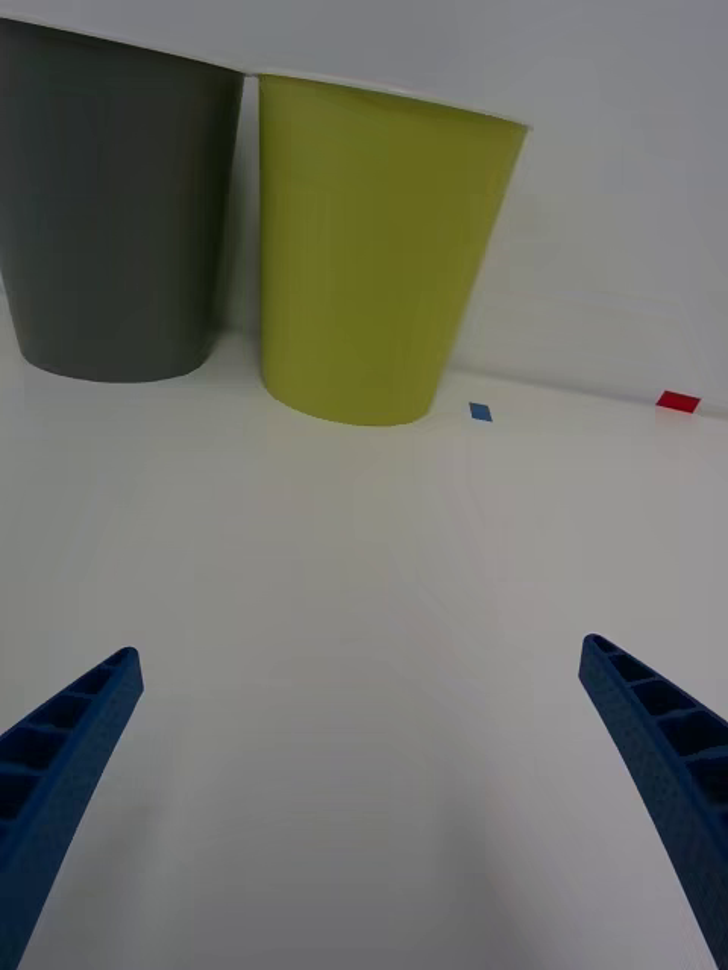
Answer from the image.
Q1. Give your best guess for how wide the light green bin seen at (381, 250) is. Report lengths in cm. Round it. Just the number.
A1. 17

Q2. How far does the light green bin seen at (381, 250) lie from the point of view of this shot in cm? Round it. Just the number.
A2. 41

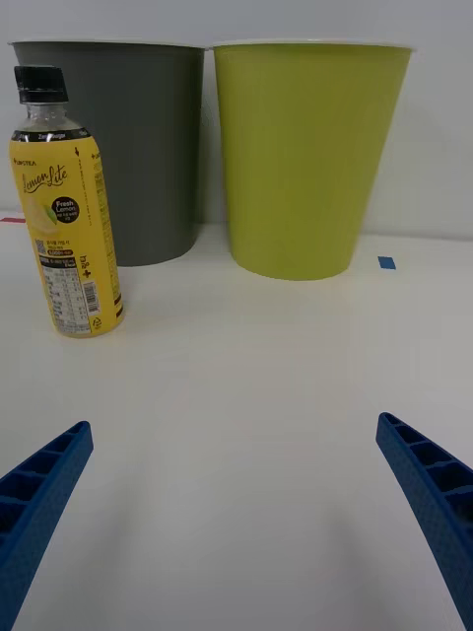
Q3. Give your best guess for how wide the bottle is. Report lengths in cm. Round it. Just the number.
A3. 6

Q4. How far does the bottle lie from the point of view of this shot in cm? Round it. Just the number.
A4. 29

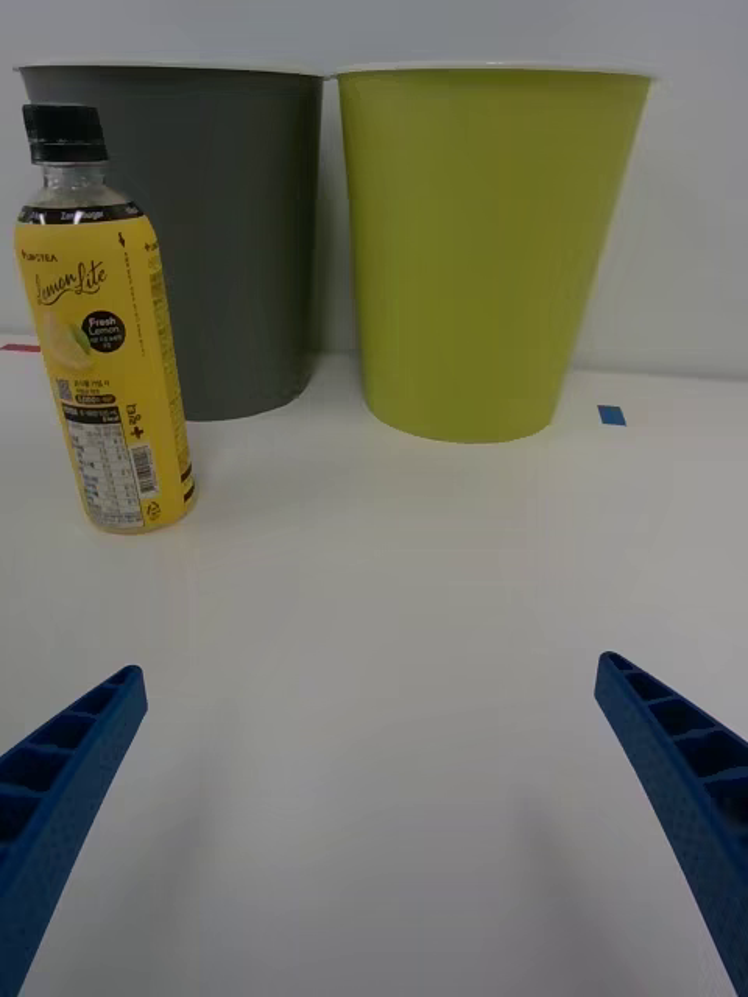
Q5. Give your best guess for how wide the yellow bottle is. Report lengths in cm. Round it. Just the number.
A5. 6

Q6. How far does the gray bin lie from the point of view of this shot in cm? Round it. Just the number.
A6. 40

